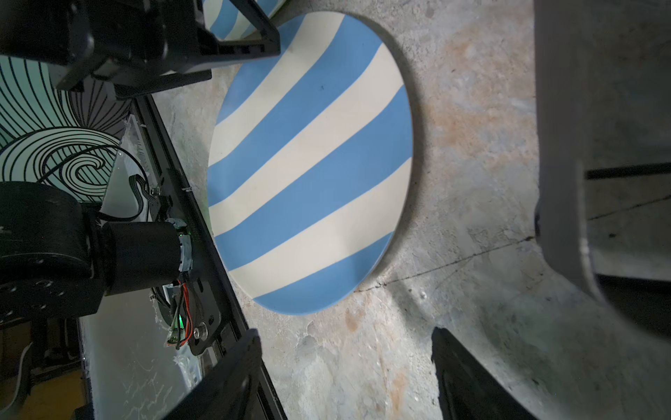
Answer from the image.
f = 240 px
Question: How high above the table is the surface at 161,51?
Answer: Approx. 9.1 centimetres.

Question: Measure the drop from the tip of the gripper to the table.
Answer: Approx. 5.0 centimetres.

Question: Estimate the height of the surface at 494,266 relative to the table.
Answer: Approx. 0.0 centimetres.

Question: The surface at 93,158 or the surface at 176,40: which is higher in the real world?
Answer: The surface at 176,40.

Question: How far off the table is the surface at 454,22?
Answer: Approx. 0.0 centimetres.

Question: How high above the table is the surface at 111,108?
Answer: Approx. 2.4 centimetres.

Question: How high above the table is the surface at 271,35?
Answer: Approx. 2.9 centimetres.

